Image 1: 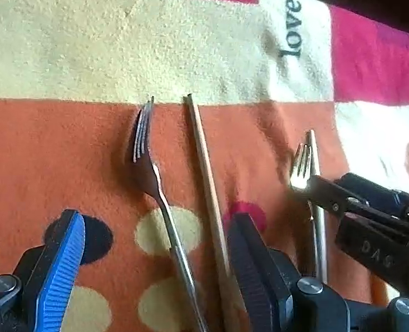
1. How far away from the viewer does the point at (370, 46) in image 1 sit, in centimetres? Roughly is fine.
About 32 centimeters
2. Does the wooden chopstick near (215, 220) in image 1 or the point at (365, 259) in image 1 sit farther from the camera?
The wooden chopstick near (215, 220) in image 1
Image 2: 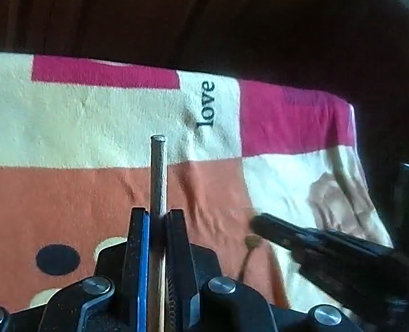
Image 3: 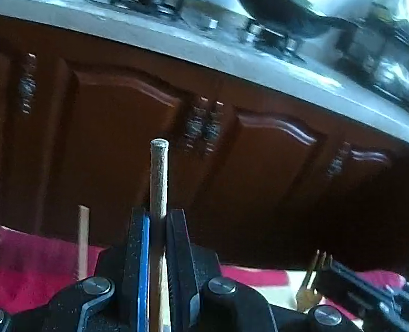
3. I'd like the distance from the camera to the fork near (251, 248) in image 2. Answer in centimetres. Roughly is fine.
About 35 centimeters
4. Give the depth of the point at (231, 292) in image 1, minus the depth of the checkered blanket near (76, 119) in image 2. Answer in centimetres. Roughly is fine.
-13 centimeters
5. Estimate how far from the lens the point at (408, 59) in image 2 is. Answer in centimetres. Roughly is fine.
About 74 centimeters
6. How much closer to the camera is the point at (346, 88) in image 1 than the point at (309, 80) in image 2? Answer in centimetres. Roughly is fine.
71 centimeters
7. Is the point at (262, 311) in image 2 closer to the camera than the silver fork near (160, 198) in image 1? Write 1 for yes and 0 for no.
1
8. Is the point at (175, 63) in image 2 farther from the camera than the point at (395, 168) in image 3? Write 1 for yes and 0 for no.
0
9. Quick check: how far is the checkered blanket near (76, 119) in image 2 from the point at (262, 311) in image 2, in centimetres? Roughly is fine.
About 29 centimeters
